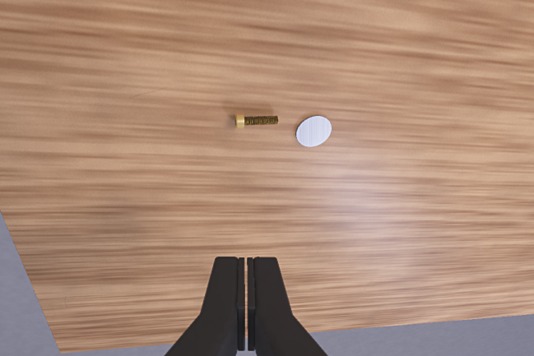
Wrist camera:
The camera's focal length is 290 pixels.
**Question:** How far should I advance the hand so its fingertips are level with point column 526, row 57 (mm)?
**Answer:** 99 mm.

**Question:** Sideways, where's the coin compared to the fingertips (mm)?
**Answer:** Right by 46 mm.

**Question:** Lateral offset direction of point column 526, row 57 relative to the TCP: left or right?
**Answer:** Right.

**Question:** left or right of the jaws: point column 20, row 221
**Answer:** Left.

